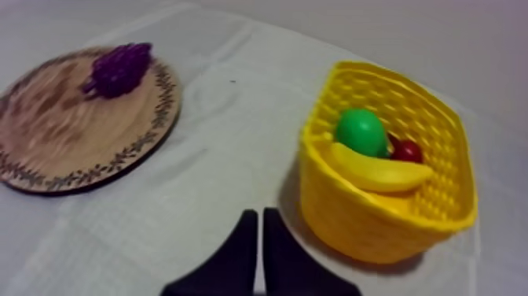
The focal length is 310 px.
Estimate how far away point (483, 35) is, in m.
0.483
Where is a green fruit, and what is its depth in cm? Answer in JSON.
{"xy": [360, 131], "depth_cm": 35.0}
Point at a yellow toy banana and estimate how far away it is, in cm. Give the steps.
Location: (378, 175)
Opposite edges: (372, 191), (381, 159)
Apparent span = √((381 - 372)² + (191 - 159)²) = 33 px
Actual span ≈ 3.8 cm
Distance = focal length · actual span / apparent span = 310 · 3.8 / 33 = 35.7 cm
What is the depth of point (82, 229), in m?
0.251
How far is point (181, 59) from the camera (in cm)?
47.8
